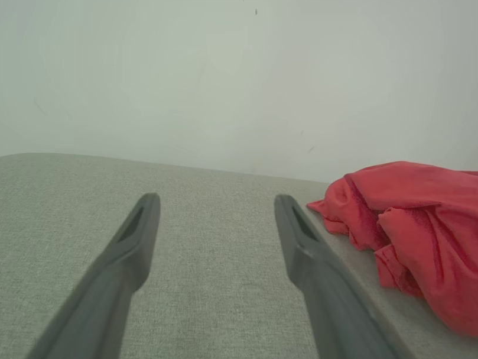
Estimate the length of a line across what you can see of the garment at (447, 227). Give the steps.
Real span: about 13.8 cm
Edges: (444, 322), (450, 170)
Span in the image = sqrt((450 - 444)^2 + (322 - 170)^2) = 152 px
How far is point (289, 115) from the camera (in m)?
0.616
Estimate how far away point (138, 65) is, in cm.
55.5
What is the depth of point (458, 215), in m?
0.223
